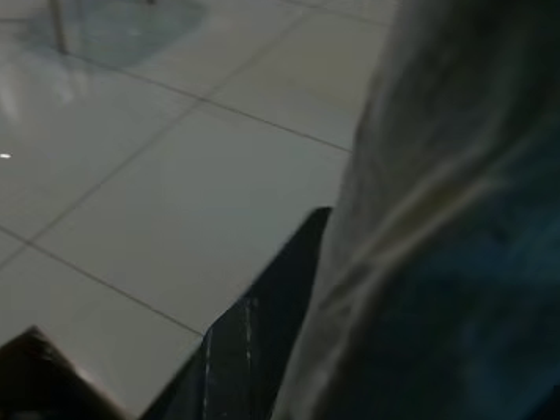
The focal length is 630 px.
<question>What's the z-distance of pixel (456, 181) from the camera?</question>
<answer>6 centimeters</answer>
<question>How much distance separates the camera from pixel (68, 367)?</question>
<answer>73 centimeters</answer>
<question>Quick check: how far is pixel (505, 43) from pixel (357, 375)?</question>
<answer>4 centimeters</answer>
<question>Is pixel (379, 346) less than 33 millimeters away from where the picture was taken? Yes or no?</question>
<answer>no</answer>
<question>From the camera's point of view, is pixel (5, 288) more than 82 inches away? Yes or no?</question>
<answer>no</answer>
